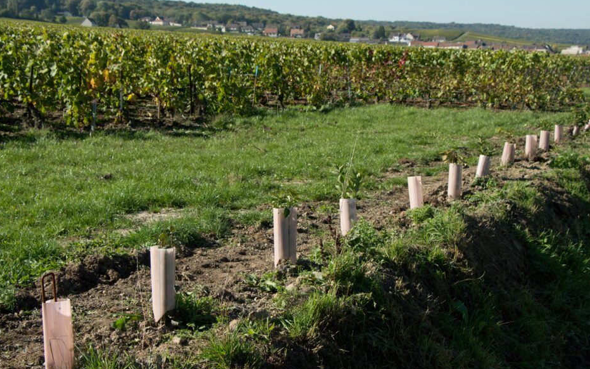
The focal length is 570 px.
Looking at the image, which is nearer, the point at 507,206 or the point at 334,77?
the point at 507,206

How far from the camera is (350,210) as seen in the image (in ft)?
16.9

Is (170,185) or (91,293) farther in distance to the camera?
(170,185)

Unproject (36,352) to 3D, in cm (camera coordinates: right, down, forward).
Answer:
(-153, 99, 338)

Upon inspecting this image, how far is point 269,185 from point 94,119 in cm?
462

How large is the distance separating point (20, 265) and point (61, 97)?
23.0ft

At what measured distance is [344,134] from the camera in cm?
1173

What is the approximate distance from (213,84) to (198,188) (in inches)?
264

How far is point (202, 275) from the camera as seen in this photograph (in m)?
4.65

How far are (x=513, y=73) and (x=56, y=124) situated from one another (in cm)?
1381

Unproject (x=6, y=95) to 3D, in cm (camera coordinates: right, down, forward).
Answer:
(-525, -162, 1048)

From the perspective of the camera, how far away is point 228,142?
33.7 ft

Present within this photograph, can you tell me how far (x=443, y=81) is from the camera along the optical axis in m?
18.6

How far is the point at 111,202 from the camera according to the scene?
623cm

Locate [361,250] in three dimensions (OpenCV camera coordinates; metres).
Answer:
(0.54, 0.54, 4.62)

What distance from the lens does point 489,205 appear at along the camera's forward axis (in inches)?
252

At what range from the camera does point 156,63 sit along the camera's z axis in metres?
12.9

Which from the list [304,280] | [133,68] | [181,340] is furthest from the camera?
[133,68]

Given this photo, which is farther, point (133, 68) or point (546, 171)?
point (133, 68)

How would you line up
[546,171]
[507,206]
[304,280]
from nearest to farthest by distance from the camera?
[304,280] < [507,206] < [546,171]

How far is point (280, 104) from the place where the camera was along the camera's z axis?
52.1 ft

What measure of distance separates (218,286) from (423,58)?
645 inches

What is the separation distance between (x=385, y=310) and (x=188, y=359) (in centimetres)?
156
